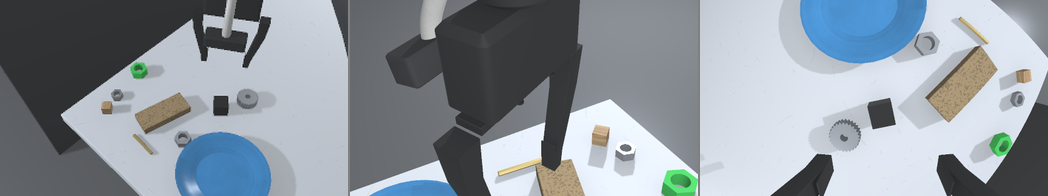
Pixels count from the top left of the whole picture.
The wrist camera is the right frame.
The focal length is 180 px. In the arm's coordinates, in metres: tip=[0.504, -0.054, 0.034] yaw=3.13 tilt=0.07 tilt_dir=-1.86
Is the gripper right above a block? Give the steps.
Block: pixel (881, 113)
Spot straight below the gripper: (883, 114)
Error right in the picture ≈ -0.003 m
Error up in the picture ≈ 0.001 m
Picture right, in the arm's axes = (cos(yaw), sin(yaw)) = (cos(3.13), sin(3.13)) = (-1.000, 0.012)
Picture up, in the arm's axes = (-sin(yaw), cos(yaw)) = (-0.012, -1.000)
Move = error right × picture right + error up × picture up = -0.003 × (-1.000, 0.012) + 0.001 × (-0.012, -1.000) = (0.003, -0.001) m
Goal = tip + move = (0.504, -0.054) + (0.003, -0.001) = (0.507, -0.055) m
Length of the move = √(0.003² + (-0.001)²) = 0.003 m
Lined up (within 0.02 m)? 0.003 < 0.02, so yes
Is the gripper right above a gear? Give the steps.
Gear: pixel (843, 139)
Spot straight below the gripper: (883, 114)
Error right in the picture ≈ -0.061 m
Error up in the picture ≈ -0.048 m
Picture right, in the arm's axes = (cos(yaw), sin(yaw)) = (cos(3.13), sin(3.13)) = (-1.000, 0.012)
Picture up, in the arm's axes = (-sin(yaw), cos(yaw)) = (-0.012, -1.000)
Move = error right × picture right + error up × picture up = -0.061 × (-1.000, 0.012) + (-0.048) × (-0.012, -1.000) = (0.062, 0.047) m
Goal = tip + move = (0.504, -0.054) + (0.062, 0.047) = (0.566, -0.007) m
Length of the move = √(0.062² + 0.047²) = 0.078 m
Lined up (within 0.02 m)? 0.078 ≥ 0.02, so no
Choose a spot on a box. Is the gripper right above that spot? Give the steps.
Box: pixel (962, 83)
Spot straight below the gripper: (883, 114)
Error right in the picture ≈ 0.119 m
Error up in the picture ≈ 0.040 m
Picture right, in the arm's axes = (cos(yaw), sin(yaw)) = (cos(3.13), sin(3.13)) = (-1.000, 0.012)
Picture up, in the arm's axes = (-sin(yaw), cos(yaw)) = (-0.012, -1.000)
Move = error right × picture right + error up × picture up = 0.119 × (-1.000, 0.012) + 0.040 × (-0.012, -1.000) = (-0.119, -0.039) m
Goal = tip + move = (0.504, -0.054) + (-0.119, -0.039) = (0.385, -0.093) m
Length of the move = √((-0.119)² + (-0.039)²) = 0.125 m
Lined up (within 0.02 m)? 0.125 ≥ 0.02, so no
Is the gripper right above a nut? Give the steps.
Nut: pixel (931, 38)
Spot straight below the gripper: (883, 114)
Error right in the picture ≈ 0.072 m
Error up in the picture ≈ 0.106 m
Picture right, in the arm's axes = (cos(yaw), sin(yaw)) = (cos(3.13), sin(3.13)) = (-1.000, 0.012)
Picture up, in the arm's axes = (-sin(yaw), cos(yaw)) = (-0.012, -1.000)
Move = error right × picture right + error up × picture up = 0.072 × (-1.000, 0.012) + 0.106 × (-0.012, -1.000) = (-0.073, -0.105) m
Goal = tip + move = (0.504, -0.054) + (-0.073, -0.105) = (0.431, -0.159) m
Length of the move = √((-0.073)² + (-0.105)²) = 0.128 m
Lined up (within 0.02 m)? 0.128 ≥ 0.02, so no
